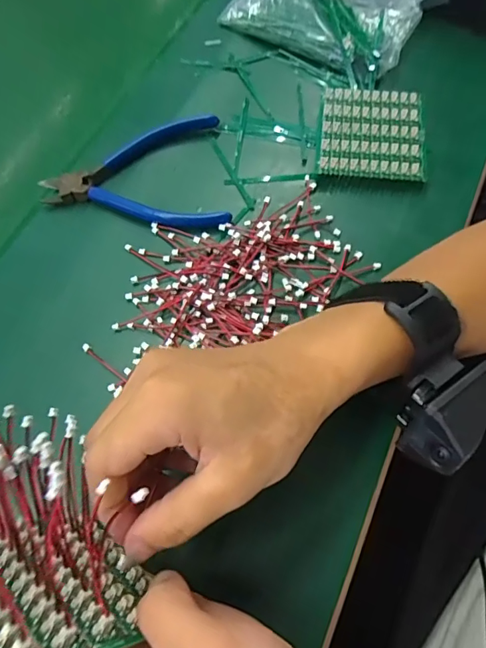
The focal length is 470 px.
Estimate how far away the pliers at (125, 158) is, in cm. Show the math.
Opposite edges: (39, 183), (231, 220)
Actual size across the line of sight ≈ 15.0 cm
Apparent size = √((231 - 39)² + (220 - 183)²) = 196 px
Distance from the camera = focal length · actual size / apparent size = 470 · 15.0 / 196 = 36.0 cm
